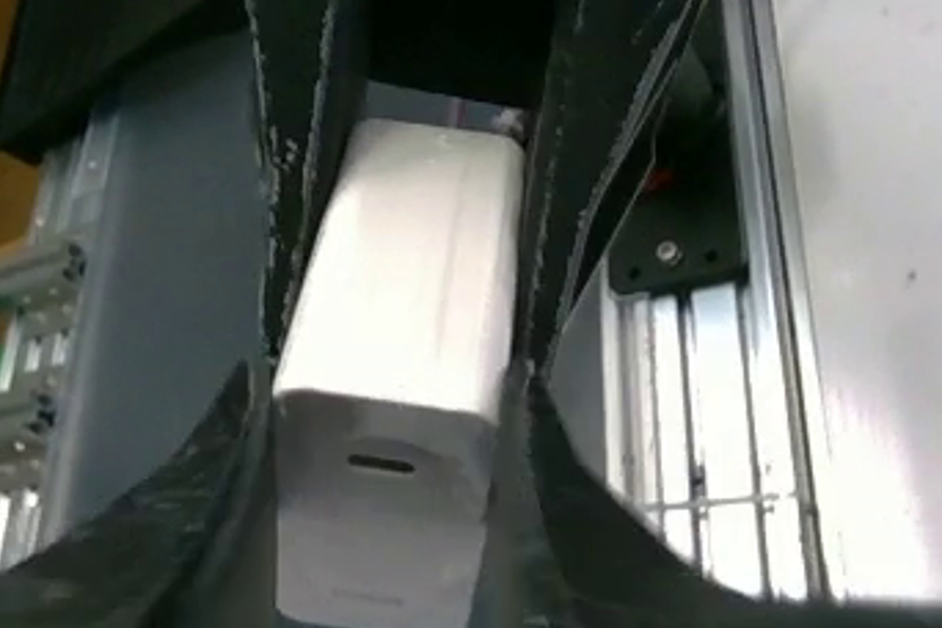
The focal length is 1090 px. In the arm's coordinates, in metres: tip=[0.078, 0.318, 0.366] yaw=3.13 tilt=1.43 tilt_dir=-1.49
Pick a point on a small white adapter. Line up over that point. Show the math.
Small white adapter: at (398, 345)
Going straight down, the gripper lands at: (395, 385)
Gap right in the picture ≈ 0.010 m
Gap up in the picture ≈ -0.002 m
Picture right, in the arm's axes = (cos(yaw), sin(yaw)) = (cos(3.13), sin(3.13)) = (-1.000, 0.012)
Picture up, in the arm's axes = (-sin(yaw), cos(yaw)) = (-0.012, -1.000)
Move = gap right · picture right + gap up · picture up = 0.010 · (-1.000, 0.012) + (-0.002) · (-0.012, -1.000) = (-0.010, 0.002) m
New position = tip + move = (0.078, 0.318) + (-0.010, 0.002) = (0.068, 0.320) m
Length of the move = √((-0.010)² + 0.002²) = 0.010 m
Lined up before moving (within 0.02 m)? 0.010 < 0.02, so yes
